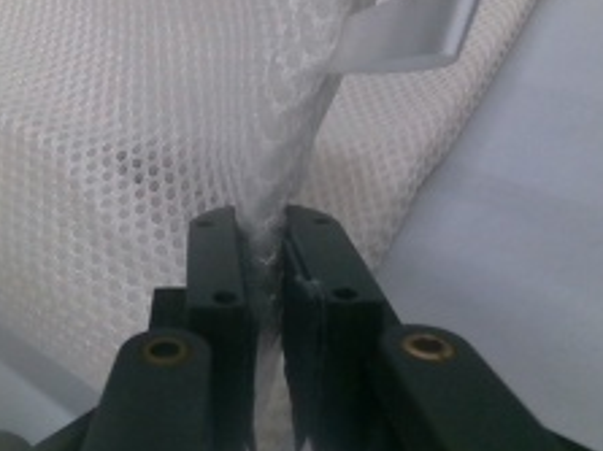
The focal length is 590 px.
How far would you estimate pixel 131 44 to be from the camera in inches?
7.79

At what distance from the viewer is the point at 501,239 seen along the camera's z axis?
6.55 inches

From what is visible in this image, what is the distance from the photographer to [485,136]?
0.192m

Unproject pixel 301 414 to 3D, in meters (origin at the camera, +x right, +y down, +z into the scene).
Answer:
(0.000, 0.027, 0.085)

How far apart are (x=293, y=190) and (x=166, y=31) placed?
12.4 cm

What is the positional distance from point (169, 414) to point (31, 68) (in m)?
0.172

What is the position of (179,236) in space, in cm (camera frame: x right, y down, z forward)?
(-2.7, 0.2, 12.7)

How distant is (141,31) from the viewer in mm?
202

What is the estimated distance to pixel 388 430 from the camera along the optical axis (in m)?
0.072

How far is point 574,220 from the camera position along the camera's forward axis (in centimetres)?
16.8

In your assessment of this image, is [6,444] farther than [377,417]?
No

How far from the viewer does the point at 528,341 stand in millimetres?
146

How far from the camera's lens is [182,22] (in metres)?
0.202

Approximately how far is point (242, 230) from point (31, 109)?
10.3cm

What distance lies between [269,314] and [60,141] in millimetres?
86

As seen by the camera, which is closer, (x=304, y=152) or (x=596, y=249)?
(x=304, y=152)

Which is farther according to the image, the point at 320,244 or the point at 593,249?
the point at 593,249

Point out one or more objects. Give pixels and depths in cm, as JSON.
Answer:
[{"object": "small white tag", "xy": [412, 22], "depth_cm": 8.2}, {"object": "cloth", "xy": [41, 101], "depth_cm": 17.6}]
